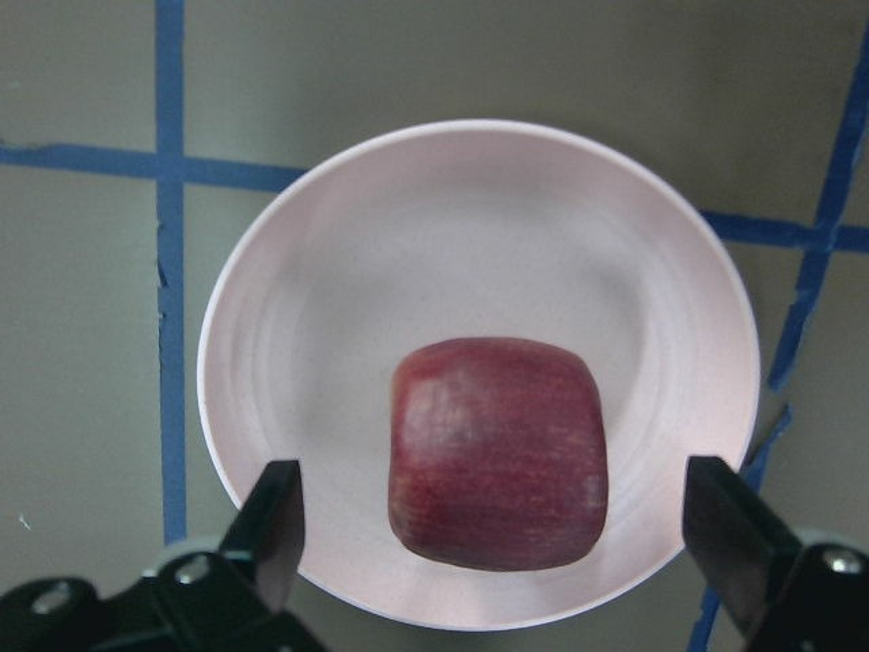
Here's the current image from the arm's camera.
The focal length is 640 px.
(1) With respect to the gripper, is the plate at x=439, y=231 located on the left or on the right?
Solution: Left, judging by the image.
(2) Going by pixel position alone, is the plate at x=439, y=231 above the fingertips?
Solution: Yes.
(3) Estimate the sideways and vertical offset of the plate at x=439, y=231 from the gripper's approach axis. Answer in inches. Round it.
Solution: It's 1 inch left and 2 inches up.
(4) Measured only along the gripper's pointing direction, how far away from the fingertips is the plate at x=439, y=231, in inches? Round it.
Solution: Looks like 3 inches.
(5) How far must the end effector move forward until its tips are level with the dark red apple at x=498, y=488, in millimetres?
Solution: Around 14 millimetres to go.
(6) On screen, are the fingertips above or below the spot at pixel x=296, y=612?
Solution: In the picture, the fingertips are above the spot at pixel x=296, y=612.
